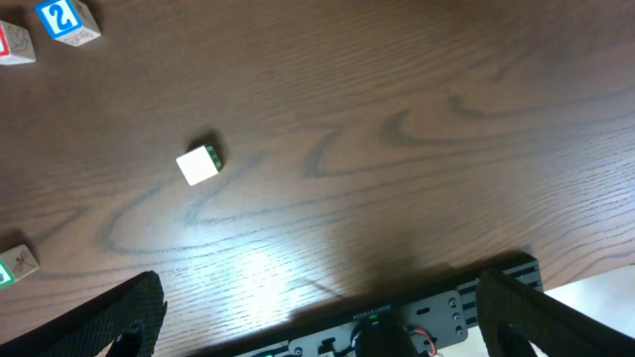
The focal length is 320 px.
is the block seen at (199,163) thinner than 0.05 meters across yes
